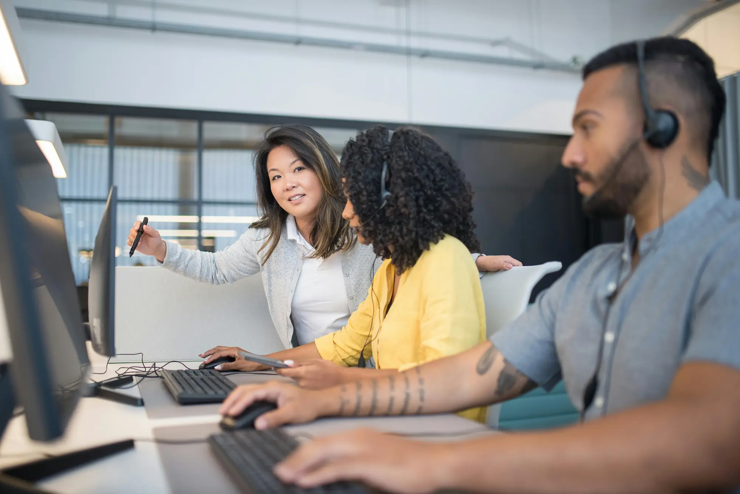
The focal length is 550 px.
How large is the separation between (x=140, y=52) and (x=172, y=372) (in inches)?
145

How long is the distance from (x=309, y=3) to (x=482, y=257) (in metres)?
3.93

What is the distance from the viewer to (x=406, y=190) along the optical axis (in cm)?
127

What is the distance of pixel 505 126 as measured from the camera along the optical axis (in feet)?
17.3

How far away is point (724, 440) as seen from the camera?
1.60ft

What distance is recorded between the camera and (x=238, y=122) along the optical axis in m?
4.51

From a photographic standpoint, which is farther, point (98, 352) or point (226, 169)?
point (226, 169)

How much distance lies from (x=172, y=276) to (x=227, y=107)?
2.86 meters

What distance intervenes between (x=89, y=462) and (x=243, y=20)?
448 cm

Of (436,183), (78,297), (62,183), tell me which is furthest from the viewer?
(62,183)

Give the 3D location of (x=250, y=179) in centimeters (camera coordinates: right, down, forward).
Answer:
(-98, -56, 457)

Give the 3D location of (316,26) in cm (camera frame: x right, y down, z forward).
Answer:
(-46, -190, 477)

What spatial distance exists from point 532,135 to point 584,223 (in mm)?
1047

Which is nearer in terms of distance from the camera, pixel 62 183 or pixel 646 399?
pixel 646 399

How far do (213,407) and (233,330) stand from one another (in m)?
0.97

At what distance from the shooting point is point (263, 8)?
4.61m

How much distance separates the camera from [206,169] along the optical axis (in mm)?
4453

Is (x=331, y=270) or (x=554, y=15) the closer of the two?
(x=331, y=270)

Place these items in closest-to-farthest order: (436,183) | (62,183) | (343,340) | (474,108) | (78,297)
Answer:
(78,297), (436,183), (343,340), (62,183), (474,108)

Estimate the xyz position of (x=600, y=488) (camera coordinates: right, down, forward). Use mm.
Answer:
(209, 219, 503)

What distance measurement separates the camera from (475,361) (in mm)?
913

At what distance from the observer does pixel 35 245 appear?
0.62 m

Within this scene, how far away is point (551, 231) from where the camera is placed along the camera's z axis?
5492mm
